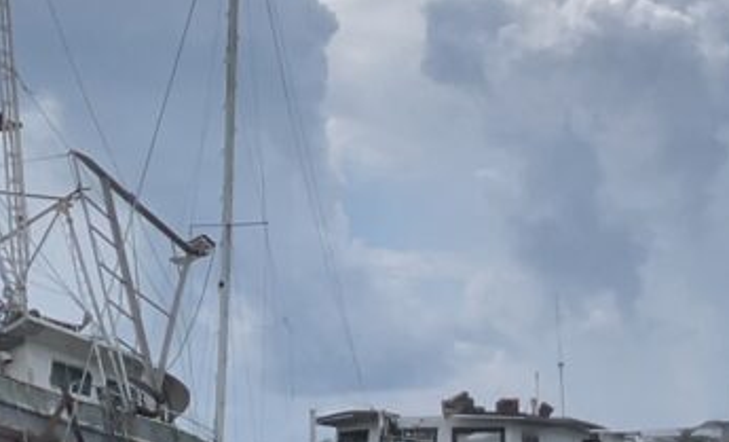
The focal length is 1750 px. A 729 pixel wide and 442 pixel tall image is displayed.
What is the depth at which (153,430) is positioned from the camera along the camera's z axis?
26.7 metres

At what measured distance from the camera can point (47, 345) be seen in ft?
86.9

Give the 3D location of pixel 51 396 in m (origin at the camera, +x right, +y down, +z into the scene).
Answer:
(-4.60, 2.57, 25.47)

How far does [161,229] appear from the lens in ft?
84.9

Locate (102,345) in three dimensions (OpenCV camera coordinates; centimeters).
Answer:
(-398, 189, 2643)

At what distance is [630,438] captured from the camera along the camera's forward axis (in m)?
34.5

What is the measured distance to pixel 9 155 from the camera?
90.0ft

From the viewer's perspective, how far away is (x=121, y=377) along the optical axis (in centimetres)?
2592

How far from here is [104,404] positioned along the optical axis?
25534 millimetres

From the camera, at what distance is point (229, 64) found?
70.7ft

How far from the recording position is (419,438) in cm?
2956

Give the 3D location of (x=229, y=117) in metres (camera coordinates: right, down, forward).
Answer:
(-1.65, -1.26, 21.38)
